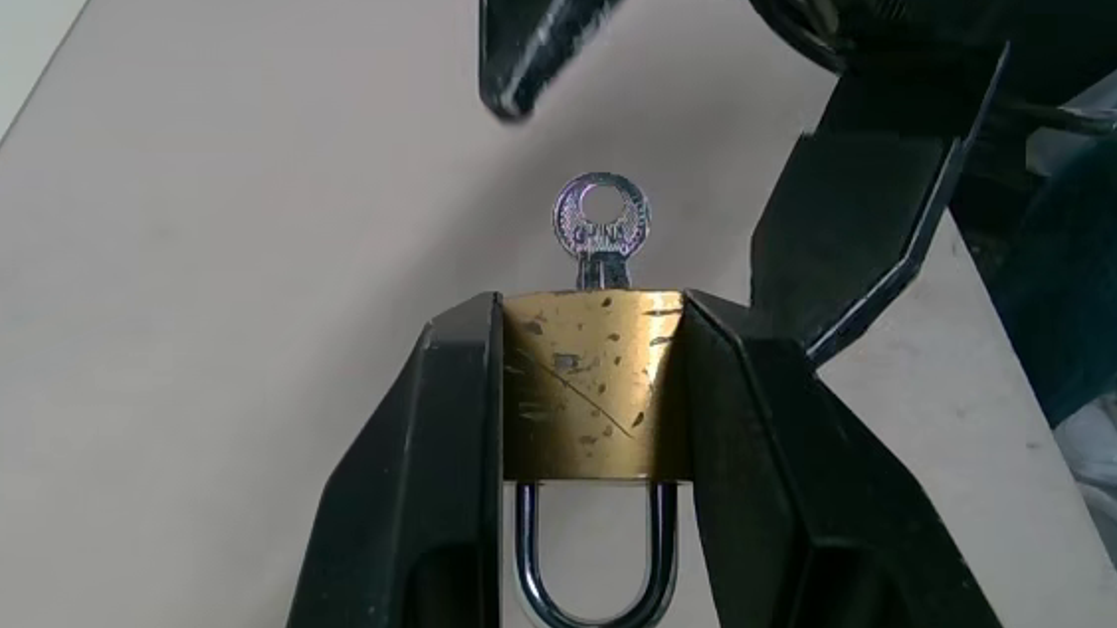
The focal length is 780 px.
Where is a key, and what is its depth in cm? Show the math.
Location: (599, 224)
Opposite edges: (555, 230), (648, 230)
Span in the image = 648 − 555 = 93 px
Actual span ≈ 1.4 cm
Depth = focal length × actual span / span in the image = 780 × 1.4 / 93 = 11.7 cm
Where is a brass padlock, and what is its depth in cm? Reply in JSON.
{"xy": [595, 381], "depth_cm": 9.6}
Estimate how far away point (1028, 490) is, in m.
0.249
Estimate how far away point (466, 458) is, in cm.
6.9
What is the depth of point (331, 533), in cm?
6.5
